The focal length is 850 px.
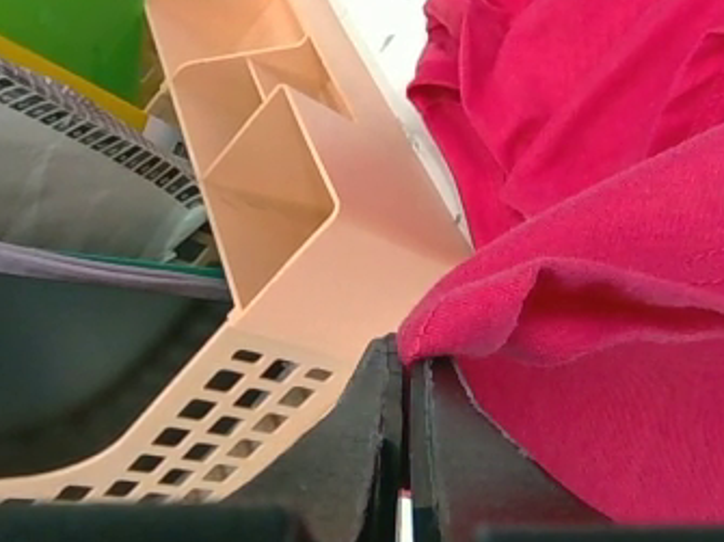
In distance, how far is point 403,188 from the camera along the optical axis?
374 millimetres

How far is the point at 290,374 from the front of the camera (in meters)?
0.383

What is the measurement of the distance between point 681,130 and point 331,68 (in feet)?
0.648

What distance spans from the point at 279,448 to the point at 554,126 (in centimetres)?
20.7

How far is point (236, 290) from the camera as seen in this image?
0.344 m

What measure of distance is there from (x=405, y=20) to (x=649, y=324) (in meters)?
0.344

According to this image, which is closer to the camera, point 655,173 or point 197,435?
point 655,173

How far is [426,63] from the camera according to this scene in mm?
394

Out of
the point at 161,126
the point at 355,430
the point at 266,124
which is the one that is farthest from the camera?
the point at 161,126

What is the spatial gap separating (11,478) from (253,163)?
17.2 cm

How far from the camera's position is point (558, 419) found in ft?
0.542

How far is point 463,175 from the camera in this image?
1.211 feet

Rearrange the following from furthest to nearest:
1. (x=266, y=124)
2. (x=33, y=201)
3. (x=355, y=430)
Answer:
1. (x=266, y=124)
2. (x=33, y=201)
3. (x=355, y=430)

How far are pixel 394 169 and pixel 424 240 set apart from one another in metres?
0.048

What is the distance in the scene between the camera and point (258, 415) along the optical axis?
396mm

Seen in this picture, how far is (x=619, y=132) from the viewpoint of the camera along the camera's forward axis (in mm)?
323

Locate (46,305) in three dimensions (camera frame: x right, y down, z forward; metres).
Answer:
(-0.113, 0.012, 0.314)

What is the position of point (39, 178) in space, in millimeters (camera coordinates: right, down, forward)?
(-123, -36, 333)

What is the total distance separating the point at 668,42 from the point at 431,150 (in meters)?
0.135

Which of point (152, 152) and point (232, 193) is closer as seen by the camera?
point (152, 152)

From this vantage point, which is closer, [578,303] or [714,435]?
[578,303]

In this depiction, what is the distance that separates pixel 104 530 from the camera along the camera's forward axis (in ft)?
0.114

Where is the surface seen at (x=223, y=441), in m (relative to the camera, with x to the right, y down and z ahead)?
(-0.064, 0.079, 0.403)
